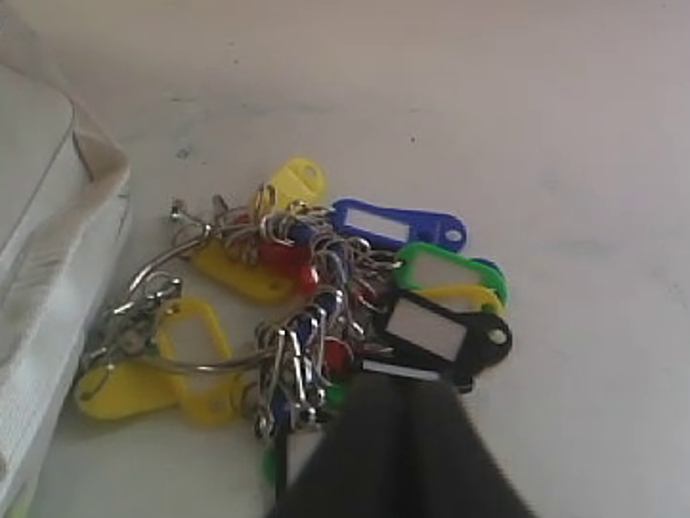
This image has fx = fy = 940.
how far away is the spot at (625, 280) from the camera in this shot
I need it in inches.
15.7 in.
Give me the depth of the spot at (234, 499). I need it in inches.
12.1 in.
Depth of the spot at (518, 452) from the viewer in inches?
12.8 in.
